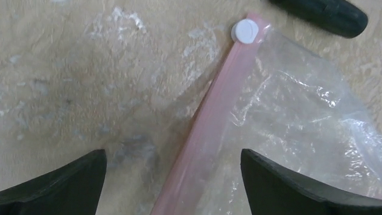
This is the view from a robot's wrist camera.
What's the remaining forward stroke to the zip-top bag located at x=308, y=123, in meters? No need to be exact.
0.05 metres
